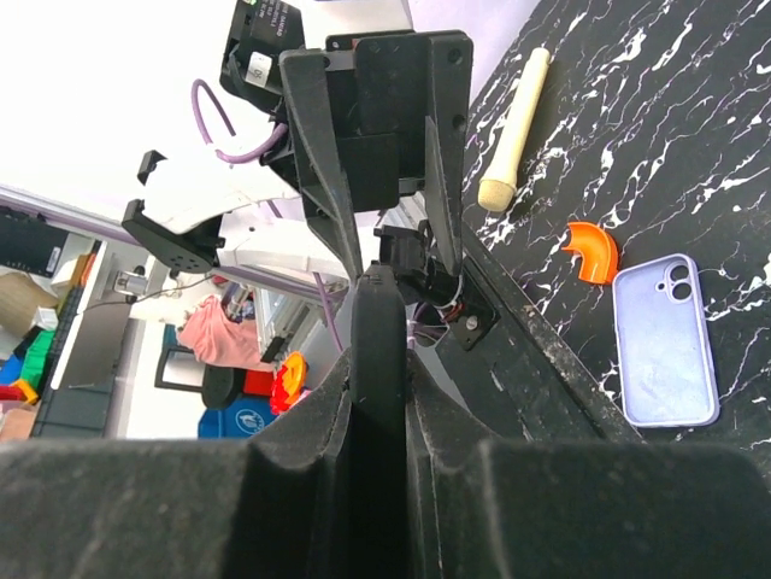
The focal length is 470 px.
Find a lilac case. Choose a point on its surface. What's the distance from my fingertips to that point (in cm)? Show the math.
Where the fingertips would meet: pixel (381, 357), depth ~ 14.9 cm
Lilac case: pixel (665, 356), depth ~ 41.6 cm
Forward = object depth - fingertip depth = 41.6 - 14.9 = 26.7 cm
Right of the fingertips ~ 25.0 cm
Down from the fingertips ~ 3.5 cm
Straight-line distance = sqrt(forward**2 + right**2 + down**2) = sqrt(26.7**2 + 25.0**2 + 3.5**2) = 36.7 cm
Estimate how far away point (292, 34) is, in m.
0.300
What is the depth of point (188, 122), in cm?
73.1
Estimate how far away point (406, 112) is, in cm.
26.1
